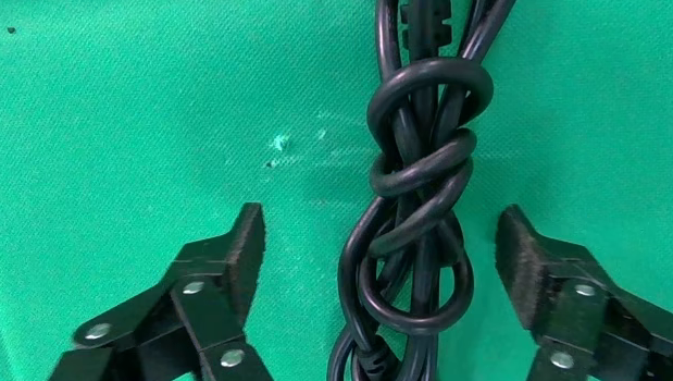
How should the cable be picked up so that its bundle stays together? Grip it gently around the wrapped middle, without pulling on any loose loops.
Can you see whether the spot at pixel [580, 70] or the spot at pixel [421, 218] is farther from the camera? The spot at pixel [580, 70], it's more distant.
Camera distance of the spot at pixel [661, 108]? The spot at pixel [661, 108] sits about 15.8cm away.
What is the depth value of the spot at pixel [534, 142]? Looks like 16.7cm.
Camera-to-green cloth located at [87, 82] range? That's 18.5cm.
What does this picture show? A bundled black cable lies on a green surface between the two black jaws of a gripper.
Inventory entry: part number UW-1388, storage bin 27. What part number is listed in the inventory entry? UW-1388
